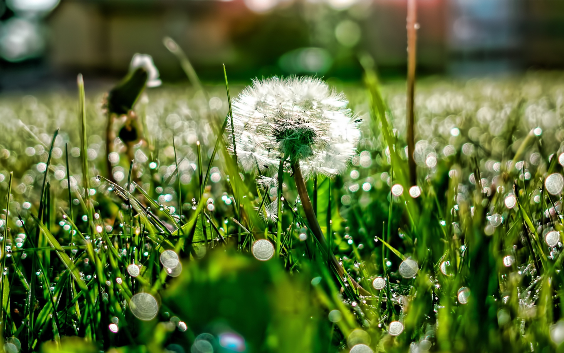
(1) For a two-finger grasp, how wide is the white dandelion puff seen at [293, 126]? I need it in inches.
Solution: 1.8 inches.
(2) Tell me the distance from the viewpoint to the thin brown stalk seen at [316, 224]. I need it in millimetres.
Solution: 238 millimetres.
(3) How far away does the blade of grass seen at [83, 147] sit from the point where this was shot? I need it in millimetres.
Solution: 267 millimetres.
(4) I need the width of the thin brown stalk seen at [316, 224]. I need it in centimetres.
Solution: 0.3 centimetres.
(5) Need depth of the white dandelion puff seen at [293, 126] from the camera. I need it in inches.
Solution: 9.4 inches.
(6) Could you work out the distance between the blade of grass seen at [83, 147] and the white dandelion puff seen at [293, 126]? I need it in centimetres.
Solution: 8.3 centimetres.
